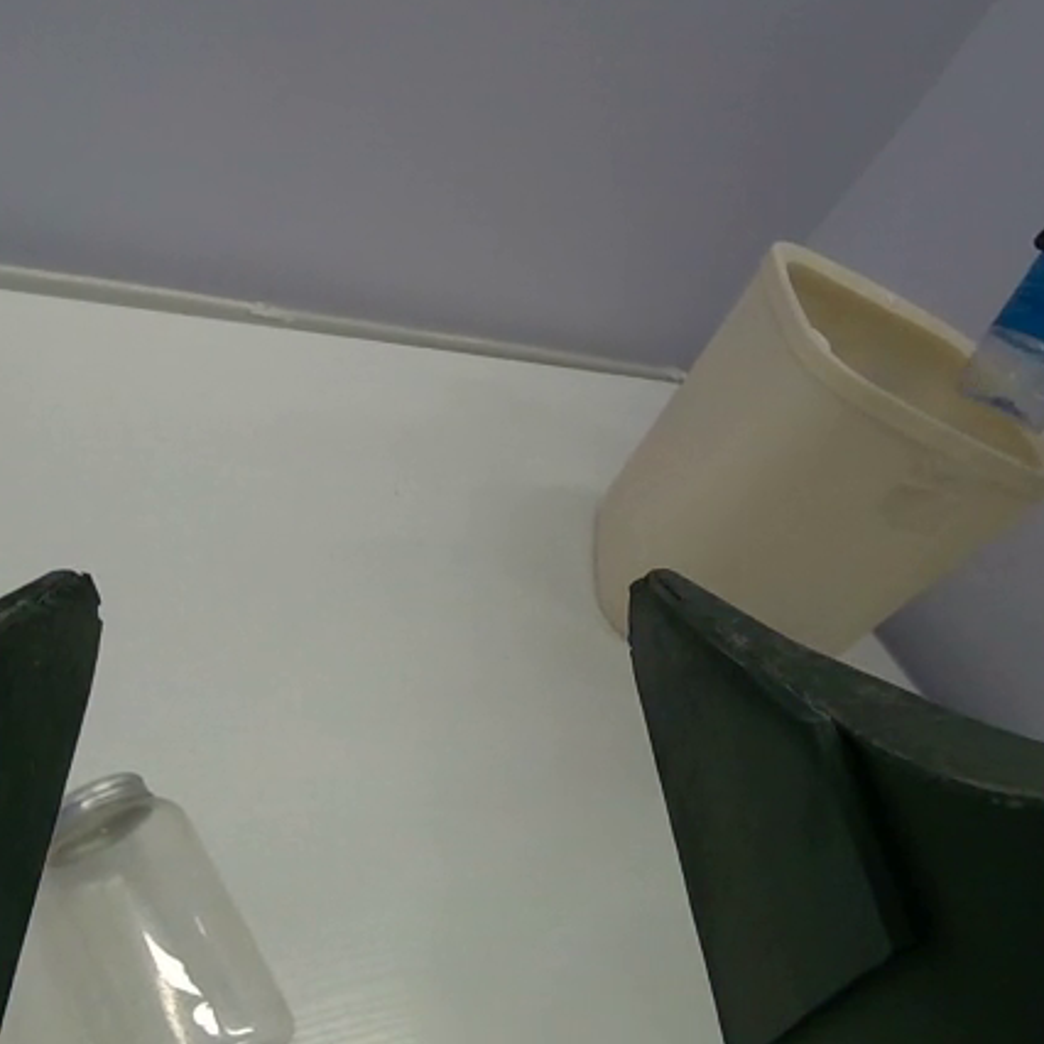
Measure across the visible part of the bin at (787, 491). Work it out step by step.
Actual size: about 21.2 cm
Opposite edges: (668, 402), (934, 582)
Apparent size = sqrt((934 - 668)^2 + (582 - 402)^2) = 321 px
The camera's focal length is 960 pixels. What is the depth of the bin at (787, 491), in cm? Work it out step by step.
Depth = focal length * actual size / apparent size = 960 * 21.2 / 321 = 63.4 cm
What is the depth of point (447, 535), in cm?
71.5
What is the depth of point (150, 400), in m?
0.68
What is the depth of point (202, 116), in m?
0.71
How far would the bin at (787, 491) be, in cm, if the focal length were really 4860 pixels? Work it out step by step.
Depth = focal length * actual size / apparent size = 4860 * 21.2 / 321 = 321.0 cm
